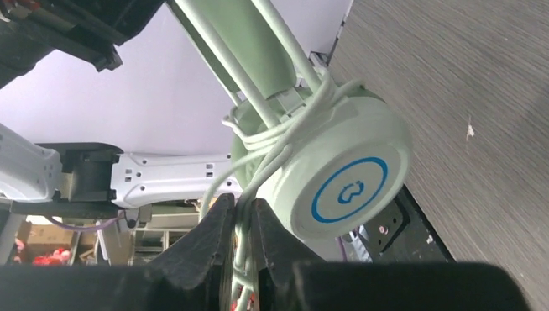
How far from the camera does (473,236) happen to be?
340mm

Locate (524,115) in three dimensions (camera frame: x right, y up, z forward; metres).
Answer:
(0.199, 0.032, 0.303)

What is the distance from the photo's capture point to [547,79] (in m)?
0.289

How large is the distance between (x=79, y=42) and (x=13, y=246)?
4644mm

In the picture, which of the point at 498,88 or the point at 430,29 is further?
the point at 430,29

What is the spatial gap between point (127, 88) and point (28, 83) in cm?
17.5

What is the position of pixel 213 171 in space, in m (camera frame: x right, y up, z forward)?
(-0.075, -0.020, 0.441)

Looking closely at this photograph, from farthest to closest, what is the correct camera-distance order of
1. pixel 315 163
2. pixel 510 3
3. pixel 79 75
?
pixel 79 75 → pixel 510 3 → pixel 315 163

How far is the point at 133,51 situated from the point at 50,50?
45.8 cm

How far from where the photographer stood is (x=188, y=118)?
0.757 meters

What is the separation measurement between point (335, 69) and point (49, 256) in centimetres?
401.1

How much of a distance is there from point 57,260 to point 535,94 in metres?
4.226

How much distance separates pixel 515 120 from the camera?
12.20 inches

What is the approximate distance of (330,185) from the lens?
18.6 centimetres

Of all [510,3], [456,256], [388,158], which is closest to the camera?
[388,158]

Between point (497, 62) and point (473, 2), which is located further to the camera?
point (473, 2)

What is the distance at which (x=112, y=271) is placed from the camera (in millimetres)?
33

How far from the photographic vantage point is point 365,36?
1.757 ft

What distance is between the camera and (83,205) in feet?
1.375

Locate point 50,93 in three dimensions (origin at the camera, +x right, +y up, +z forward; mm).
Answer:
(-422, 116, 654)

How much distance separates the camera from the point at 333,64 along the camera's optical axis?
62.5 centimetres

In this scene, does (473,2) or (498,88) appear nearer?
(498,88)

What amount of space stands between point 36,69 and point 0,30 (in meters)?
0.512
